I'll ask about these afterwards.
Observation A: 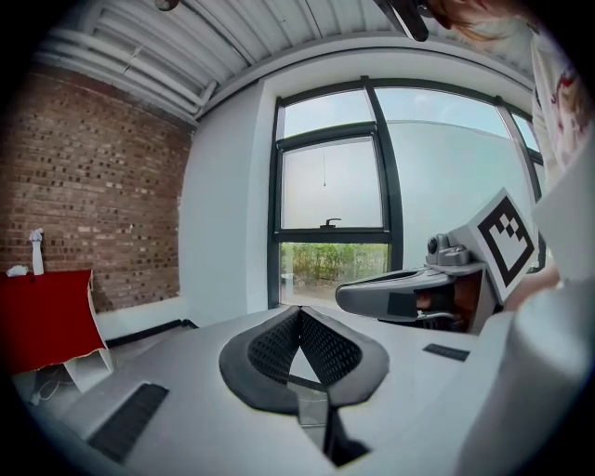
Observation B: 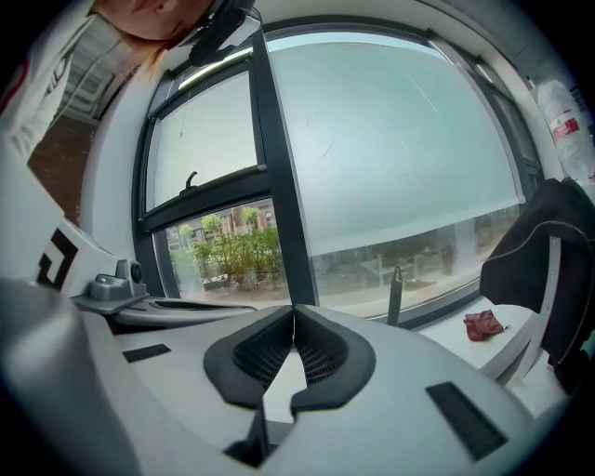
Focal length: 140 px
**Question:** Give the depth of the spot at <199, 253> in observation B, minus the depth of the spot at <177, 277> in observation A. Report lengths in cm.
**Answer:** -60.6cm

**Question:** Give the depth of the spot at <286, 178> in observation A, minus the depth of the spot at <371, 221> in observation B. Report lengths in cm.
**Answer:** 60.3cm

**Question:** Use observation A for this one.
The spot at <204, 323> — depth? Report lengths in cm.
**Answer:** approximately 107.1cm

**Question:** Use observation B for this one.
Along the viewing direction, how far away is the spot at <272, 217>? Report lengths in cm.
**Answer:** approximately 52.0cm

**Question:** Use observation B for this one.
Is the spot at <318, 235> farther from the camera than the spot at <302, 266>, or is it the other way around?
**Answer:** the spot at <318, 235>

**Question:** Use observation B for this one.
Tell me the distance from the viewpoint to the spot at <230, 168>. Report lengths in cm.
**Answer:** approximately 49.8cm

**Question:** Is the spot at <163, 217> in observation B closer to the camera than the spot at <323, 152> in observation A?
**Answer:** yes

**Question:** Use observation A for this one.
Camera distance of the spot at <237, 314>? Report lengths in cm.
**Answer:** approximately 90.3cm

